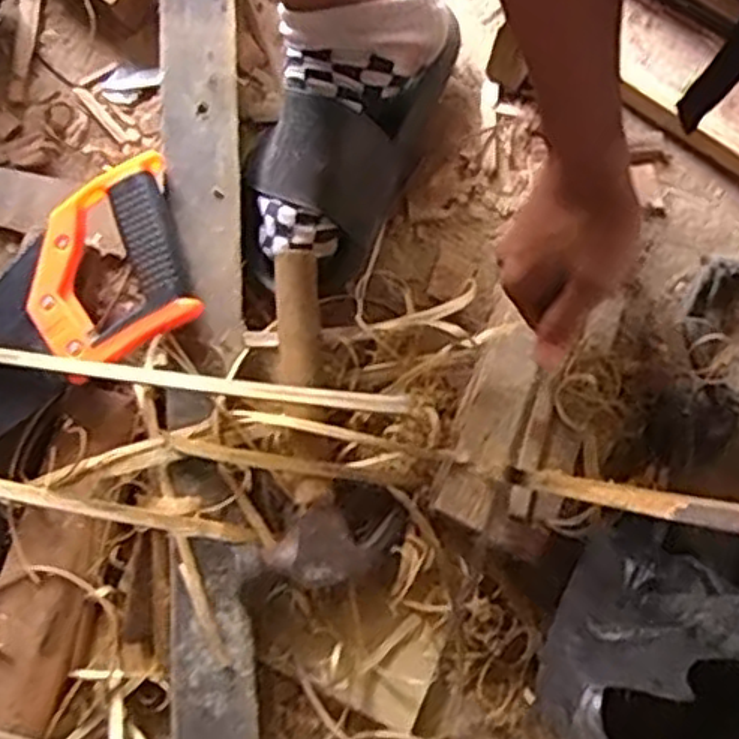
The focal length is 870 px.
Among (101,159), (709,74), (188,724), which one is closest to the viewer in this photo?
(709,74)

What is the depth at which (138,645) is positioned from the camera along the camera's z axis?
23.20 inches

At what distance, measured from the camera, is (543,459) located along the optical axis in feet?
1.88

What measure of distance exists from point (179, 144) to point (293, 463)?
0.807ft

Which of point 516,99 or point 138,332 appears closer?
point 138,332

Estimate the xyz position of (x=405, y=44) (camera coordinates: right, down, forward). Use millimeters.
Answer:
(26, -237, 615)

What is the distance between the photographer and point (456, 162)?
2.277 feet

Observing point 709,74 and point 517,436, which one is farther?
point 517,436

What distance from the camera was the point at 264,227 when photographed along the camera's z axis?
63.2 cm

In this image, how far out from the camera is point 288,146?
2.026 ft

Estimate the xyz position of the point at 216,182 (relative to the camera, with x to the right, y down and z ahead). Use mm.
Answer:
(-112, -138, 623)

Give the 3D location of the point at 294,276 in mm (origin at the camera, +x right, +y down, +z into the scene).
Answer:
(-52, -65, 591)

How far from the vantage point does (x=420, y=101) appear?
67.4 centimetres

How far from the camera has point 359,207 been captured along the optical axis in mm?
636

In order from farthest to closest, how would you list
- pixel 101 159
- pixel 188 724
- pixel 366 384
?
pixel 101 159, pixel 366 384, pixel 188 724

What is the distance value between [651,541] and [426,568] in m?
0.15

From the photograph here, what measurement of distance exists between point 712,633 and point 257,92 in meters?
0.51

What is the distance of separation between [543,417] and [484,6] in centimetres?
37.0

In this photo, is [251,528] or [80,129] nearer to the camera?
[251,528]

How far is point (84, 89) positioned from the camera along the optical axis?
69.9 cm

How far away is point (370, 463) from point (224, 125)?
0.886 ft

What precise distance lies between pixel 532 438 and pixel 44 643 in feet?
1.15

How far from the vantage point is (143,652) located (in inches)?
23.43
